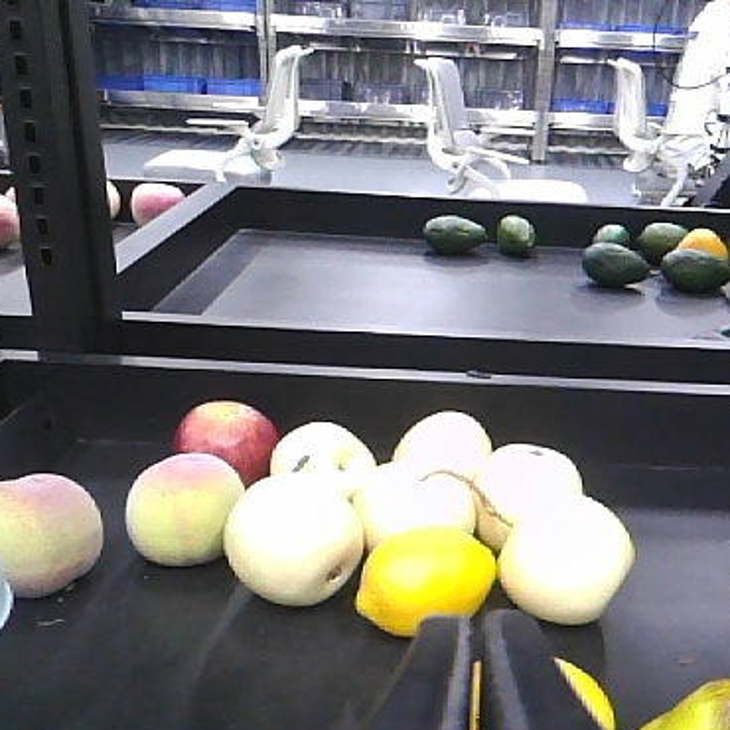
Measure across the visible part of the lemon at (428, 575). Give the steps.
Physical span ≈ 9.0 cm
Opposite edges: (356, 602), (493, 552)
Span in the image = √((493 - 356)² + (602 - 552)²) = 146 px
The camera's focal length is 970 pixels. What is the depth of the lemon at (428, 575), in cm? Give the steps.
Depth = focal length · physical span / span in the image = 970 · 9.0 / 146 = 59.8 cm
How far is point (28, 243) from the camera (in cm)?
80.7
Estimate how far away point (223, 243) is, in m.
1.452
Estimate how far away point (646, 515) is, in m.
0.759
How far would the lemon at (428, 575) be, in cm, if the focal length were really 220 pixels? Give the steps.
Depth = focal length · physical span / span in the image = 220 · 9.0 / 146 = 13.6 cm
